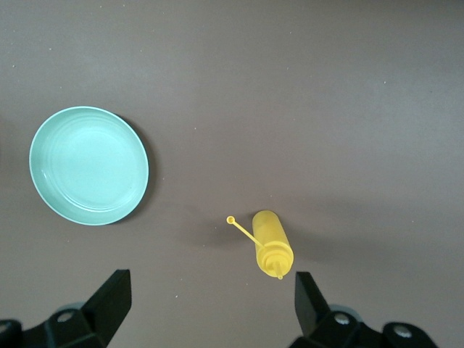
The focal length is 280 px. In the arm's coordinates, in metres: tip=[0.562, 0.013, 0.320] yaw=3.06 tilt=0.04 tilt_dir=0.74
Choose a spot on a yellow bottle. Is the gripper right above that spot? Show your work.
Yellow bottle: at (274, 254)
Where the gripper would land: (230, 183)
Offset right in the image ≈ 0.057 m
Offset up in the image ≈ -0.063 m
Image right, in the arm's axes = (cos(yaw), sin(yaw)) = (cos(3.06), sin(3.06)) = (-0.997, 0.082)
Image up, in the arm's axes = (-sin(yaw), cos(yaw)) = (-0.082, -0.997)
Move = offset right × image right + offset up × image up = 0.057 × (-0.997, 0.082) + (-0.063) × (-0.082, -0.997) = (-0.052, 0.067) m
Target = tip + move = (0.562, 0.013) + (-0.052, 0.067) = (0.510, 0.080) m
Length of the move = √((-0.052)² + 0.067²) = 0.085 m
Lined up (within 0.02 m)? 0.085 ≥ 0.02, so no
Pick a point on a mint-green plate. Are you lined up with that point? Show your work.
Mint-green plate: at (89, 162)
Where the gripper would land: (230, 183)
Offset right in the image ≈ -0.241 m
Offset up in the image ≈ 0.037 m
Image right, in the arm's axes = (cos(yaw), sin(yaw)) = (cos(3.06), sin(3.06)) = (-0.997, 0.082)
Image up, in the arm's axes = (-sin(yaw), cos(yaw)) = (-0.082, -0.997)
Move = offset right × image right + offset up × image up = -0.241 × (-0.997, 0.082) + 0.037 × (-0.082, -0.997) = (0.237, -0.057) m
Target = tip + move = (0.562, 0.013) + (0.237, -0.057) = (0.799, -0.044) m
Length of the move = √(0.237² + (-0.057)²) = 0.244 m
Lined up (within 0.02 m)? 0.244 ≥ 0.02, so no
